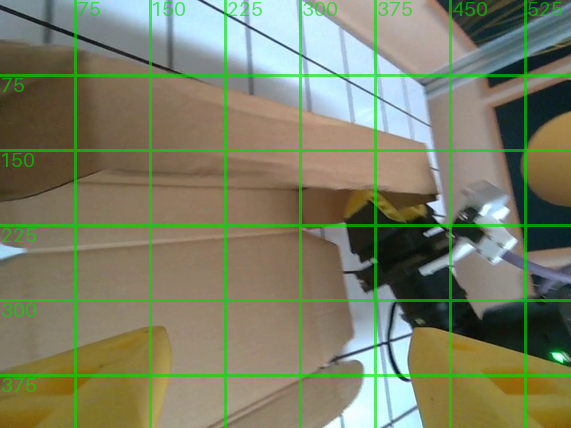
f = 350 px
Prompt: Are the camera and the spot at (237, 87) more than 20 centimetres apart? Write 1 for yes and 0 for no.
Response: 1

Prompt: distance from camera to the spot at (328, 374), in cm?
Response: 39.0 centimetres.

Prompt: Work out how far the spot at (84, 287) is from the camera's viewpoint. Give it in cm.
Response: 25.1 centimetres.

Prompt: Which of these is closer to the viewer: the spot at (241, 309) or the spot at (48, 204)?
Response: The spot at (48, 204).

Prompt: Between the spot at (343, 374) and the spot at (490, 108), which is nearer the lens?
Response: The spot at (343, 374).

